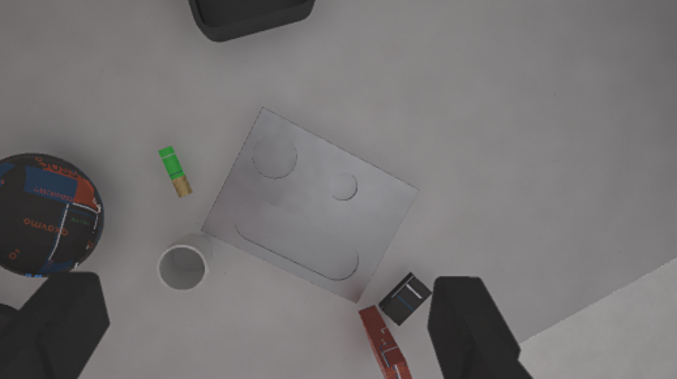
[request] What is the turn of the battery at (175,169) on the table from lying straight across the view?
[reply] about 69 deg
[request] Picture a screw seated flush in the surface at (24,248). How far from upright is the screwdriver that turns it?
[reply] about 38 deg
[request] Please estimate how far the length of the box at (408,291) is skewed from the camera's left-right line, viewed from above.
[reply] about 46 deg
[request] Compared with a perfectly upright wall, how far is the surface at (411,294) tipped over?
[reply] about 90 deg
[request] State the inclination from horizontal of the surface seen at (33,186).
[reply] about 1 deg
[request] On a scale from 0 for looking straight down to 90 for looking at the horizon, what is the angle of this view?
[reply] about 12 deg
